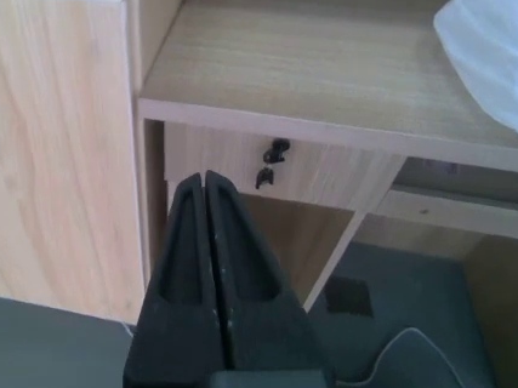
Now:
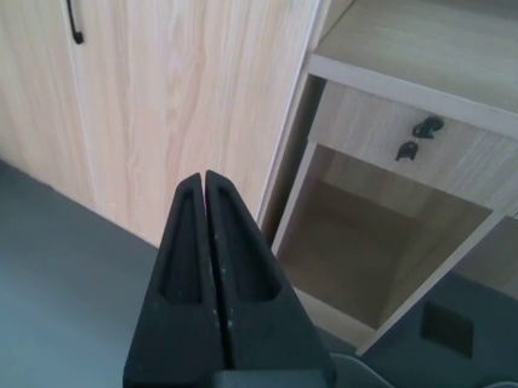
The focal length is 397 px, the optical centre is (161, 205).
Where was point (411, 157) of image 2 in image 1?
[270, 181]
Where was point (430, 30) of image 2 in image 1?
[254, 43]
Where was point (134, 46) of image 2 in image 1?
out of view
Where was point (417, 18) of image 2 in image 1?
[240, 30]
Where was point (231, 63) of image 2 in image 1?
[55, 121]
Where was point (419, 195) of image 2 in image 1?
hidden
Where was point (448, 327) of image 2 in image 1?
[349, 295]
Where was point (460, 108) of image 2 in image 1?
[299, 129]
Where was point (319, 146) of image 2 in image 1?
[180, 182]
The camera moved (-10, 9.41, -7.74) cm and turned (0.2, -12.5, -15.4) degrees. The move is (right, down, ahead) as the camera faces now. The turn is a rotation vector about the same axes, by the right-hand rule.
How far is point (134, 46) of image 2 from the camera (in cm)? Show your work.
In image 1: out of view, so can't triangulate
Estimated depth ≈ 68.9 cm
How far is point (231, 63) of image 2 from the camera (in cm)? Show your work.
In image 1: (55, 121)
Lens distortion: small
With the camera's turn undone = (55, 121) rotated by (-0.2, 12.5, 15.4) degrees = (168, 112)
Shift in x = 168 − 231 = -63 px
Pixels from centre = 168 − 161 = 7 px
Depth = (focal length × move right − pixels from centre × move ahead) ÷ shift = (397 × (-10) − 7 × (-7.74)) ÷ (-63) = (-3970 − (-54.18)) ÷ (-63) = -3915.82 ÷ (-63) = 62.2 cm
